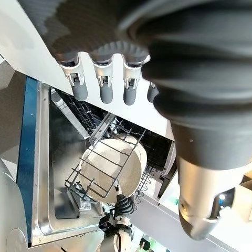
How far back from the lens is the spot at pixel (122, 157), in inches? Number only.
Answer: 21.1
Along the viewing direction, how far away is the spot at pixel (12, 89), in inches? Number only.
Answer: 27.7
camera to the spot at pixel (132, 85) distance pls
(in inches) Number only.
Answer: 6.8
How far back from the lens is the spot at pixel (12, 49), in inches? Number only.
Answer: 19.7
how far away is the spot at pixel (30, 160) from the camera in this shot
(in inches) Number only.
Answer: 16.4
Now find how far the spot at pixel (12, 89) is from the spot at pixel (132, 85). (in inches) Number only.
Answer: 28.9
